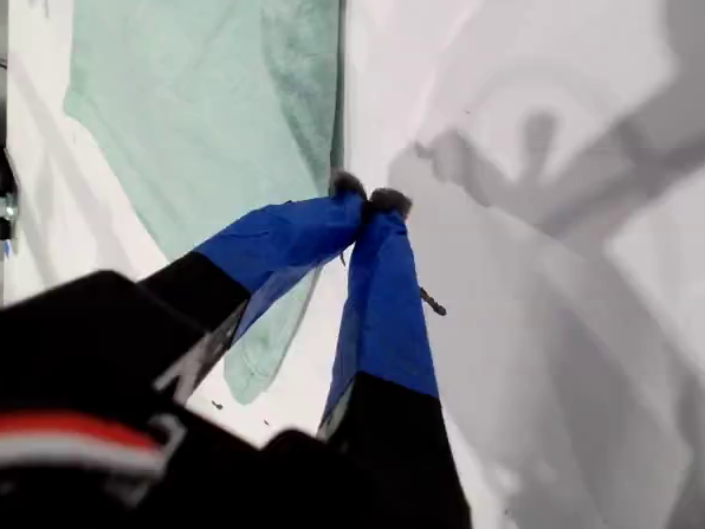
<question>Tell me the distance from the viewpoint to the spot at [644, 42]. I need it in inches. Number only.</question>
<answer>5.8</answer>
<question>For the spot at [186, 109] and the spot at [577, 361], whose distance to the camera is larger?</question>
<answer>spot at [186, 109]</answer>
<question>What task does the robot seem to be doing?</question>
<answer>It seems to be handling or tidying something on a white surface beside a cloth, though the exact task isn't clear.</answer>
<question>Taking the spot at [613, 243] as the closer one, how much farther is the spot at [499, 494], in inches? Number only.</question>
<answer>1.6</answer>
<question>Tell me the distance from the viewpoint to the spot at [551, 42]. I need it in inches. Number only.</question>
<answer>6.4</answer>
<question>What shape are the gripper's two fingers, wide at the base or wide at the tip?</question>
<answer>Tapered, wider at the base</answer>
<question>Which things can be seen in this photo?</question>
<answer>A gripper with two blue-covered fingers, a pale green cloth, a white surface with shadows, and some small dark bits.</answer>
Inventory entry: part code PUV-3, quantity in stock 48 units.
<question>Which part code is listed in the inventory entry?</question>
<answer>PUV-3</answer>
